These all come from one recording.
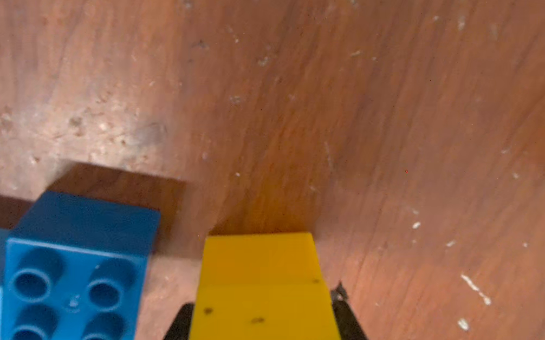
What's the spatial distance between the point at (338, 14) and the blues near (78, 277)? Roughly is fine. I'd say 3 inches.
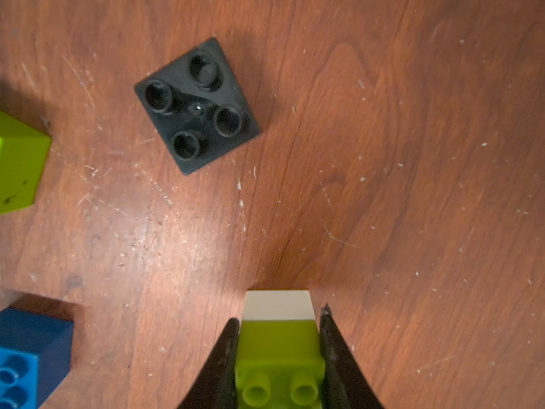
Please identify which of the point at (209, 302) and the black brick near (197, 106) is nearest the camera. That's the black brick near (197, 106).
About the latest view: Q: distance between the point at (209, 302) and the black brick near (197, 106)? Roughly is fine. Close to 3 inches.
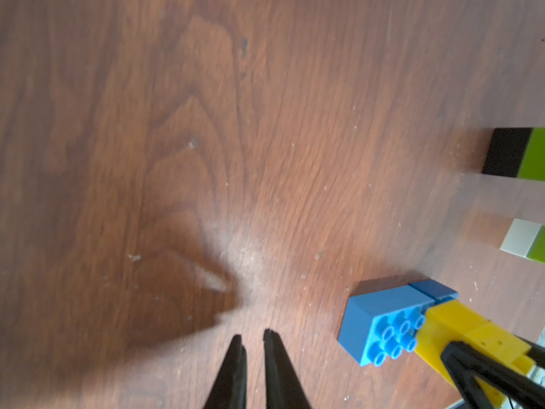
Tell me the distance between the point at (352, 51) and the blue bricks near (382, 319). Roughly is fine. They're about 5 inches apart.
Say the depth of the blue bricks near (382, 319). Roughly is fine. The camera is 5 inches from the blue bricks near (382, 319).
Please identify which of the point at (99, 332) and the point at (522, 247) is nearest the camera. It looks like the point at (99, 332) is nearer.
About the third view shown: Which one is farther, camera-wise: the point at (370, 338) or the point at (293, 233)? The point at (370, 338), by depth.
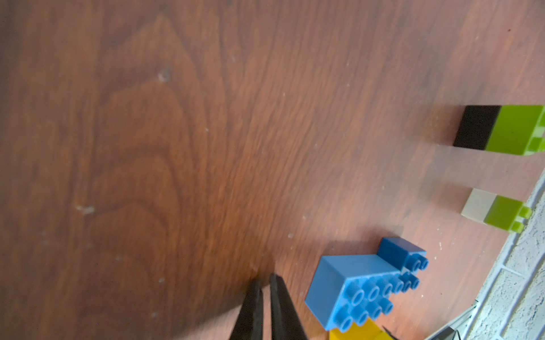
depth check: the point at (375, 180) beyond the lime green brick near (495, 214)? no
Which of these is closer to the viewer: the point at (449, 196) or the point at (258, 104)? The point at (258, 104) is nearer.
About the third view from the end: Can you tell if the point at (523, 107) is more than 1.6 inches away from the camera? yes
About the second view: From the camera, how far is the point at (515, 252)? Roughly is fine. 4 inches from the camera.
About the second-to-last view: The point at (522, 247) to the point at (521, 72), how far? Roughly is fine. Around 6 inches.
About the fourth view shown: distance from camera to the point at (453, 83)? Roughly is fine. 5 inches from the camera.
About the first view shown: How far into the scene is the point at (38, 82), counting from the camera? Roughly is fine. The point at (38, 82) sits about 3 inches away.
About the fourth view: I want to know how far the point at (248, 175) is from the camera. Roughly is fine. 3 inches.
